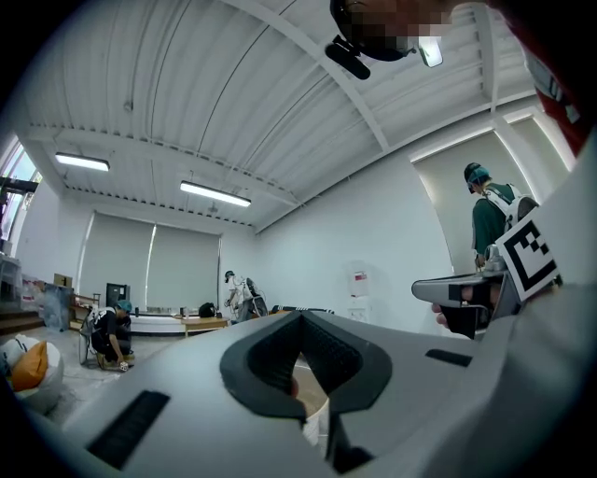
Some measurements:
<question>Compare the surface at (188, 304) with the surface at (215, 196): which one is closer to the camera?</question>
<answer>the surface at (215, 196)</answer>
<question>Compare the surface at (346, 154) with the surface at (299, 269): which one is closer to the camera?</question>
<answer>the surface at (346, 154)</answer>
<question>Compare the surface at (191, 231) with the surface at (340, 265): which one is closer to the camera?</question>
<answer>the surface at (340, 265)</answer>
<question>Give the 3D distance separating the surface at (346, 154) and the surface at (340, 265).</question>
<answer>1.74 m</answer>
